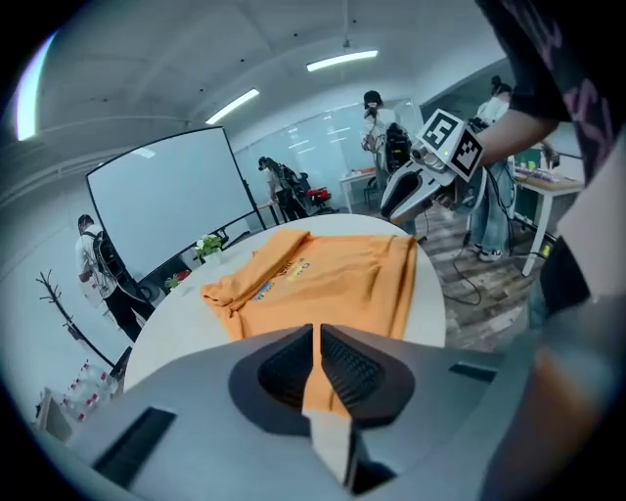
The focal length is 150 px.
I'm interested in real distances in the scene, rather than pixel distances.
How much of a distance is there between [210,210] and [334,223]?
1.073 meters

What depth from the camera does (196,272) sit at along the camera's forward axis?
64.4 centimetres

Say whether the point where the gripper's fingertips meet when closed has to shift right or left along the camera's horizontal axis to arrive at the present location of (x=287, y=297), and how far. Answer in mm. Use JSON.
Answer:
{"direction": "left", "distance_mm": 60}

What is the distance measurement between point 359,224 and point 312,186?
3.531 m

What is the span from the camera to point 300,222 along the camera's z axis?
0.759 metres

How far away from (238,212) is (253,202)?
0.664 feet

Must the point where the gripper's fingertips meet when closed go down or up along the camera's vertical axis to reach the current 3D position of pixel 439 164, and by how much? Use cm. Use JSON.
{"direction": "up", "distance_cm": 18.0}

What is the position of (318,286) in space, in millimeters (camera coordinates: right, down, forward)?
(9, 64, 270)

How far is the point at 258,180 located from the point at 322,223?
154.63 inches

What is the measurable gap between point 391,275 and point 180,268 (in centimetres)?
189.6

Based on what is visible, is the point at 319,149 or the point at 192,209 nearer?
the point at 192,209

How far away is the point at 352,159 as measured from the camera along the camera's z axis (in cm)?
314.0

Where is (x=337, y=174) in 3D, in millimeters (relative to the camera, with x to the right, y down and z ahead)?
(604, -1921, 3388)

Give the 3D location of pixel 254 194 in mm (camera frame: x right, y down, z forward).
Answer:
(-1693, -1670, 3934)

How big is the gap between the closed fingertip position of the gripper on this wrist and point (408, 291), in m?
0.164

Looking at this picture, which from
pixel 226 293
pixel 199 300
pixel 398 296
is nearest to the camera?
pixel 398 296

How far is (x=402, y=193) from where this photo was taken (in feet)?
0.797

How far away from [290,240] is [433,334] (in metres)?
0.408

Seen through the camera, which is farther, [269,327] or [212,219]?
[212,219]

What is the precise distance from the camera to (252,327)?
0.793 feet

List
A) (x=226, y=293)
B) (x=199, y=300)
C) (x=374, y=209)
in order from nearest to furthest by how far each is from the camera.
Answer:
(x=226, y=293) < (x=199, y=300) < (x=374, y=209)

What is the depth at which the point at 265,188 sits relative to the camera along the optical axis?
3.806 metres

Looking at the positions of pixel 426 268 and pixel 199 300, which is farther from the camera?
pixel 199 300

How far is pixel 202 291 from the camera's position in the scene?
0.328 m

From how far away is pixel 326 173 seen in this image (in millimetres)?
3421

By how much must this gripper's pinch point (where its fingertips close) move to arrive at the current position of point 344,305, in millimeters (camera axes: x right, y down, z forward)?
(41, 32, 113)

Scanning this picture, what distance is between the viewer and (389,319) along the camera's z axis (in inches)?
6.68
